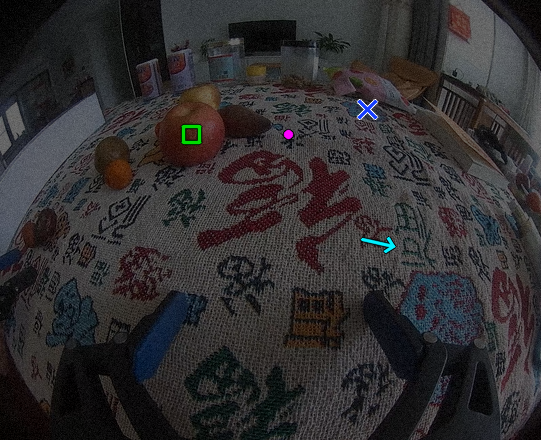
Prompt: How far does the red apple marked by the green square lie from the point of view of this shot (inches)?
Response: 6.2 inches.

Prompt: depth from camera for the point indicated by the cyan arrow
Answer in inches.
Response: 5.1 inches.

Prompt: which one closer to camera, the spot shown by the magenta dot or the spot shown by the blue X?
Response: The spot shown by the magenta dot.

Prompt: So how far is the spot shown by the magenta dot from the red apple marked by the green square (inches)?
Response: 4.7 inches.

